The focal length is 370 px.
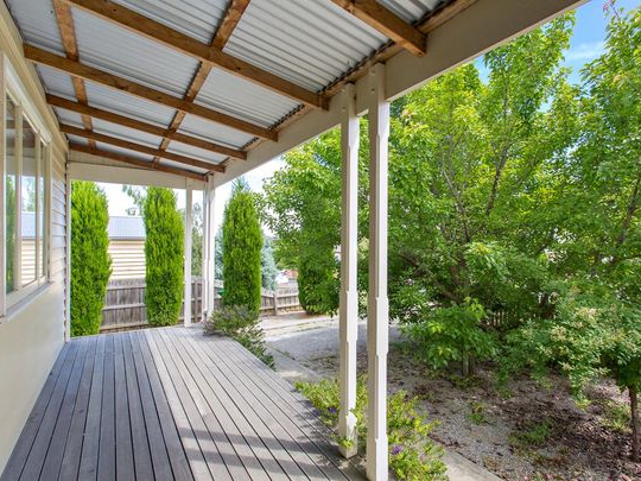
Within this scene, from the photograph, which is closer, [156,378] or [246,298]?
[156,378]

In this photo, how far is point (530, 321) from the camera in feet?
14.0

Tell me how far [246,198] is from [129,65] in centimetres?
542

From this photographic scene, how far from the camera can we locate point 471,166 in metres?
5.19

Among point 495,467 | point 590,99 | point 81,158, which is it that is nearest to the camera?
point 495,467

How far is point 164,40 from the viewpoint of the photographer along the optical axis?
2275mm

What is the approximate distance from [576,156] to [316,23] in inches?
144

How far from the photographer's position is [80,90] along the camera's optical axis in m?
3.44

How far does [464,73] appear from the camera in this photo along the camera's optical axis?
16.7ft

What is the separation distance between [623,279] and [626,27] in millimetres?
2552

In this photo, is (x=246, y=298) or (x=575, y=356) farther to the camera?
(x=246, y=298)

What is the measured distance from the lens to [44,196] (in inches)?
145

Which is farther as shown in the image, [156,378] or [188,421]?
[156,378]

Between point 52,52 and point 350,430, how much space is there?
3.52m

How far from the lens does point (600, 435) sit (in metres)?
3.97

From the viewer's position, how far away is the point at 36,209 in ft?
10.8

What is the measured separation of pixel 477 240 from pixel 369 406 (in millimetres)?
3422

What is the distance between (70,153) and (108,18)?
13.4 ft

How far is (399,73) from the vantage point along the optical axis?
215 centimetres

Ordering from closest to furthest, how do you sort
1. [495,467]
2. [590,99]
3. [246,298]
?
[495,467] < [590,99] < [246,298]

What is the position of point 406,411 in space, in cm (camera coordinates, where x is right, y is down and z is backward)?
(63, 124, -266)

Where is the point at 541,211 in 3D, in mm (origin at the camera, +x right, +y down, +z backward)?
(2667, -343, -4381)

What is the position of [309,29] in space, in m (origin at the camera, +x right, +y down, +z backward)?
(-0.06, -1.19, -2.08)
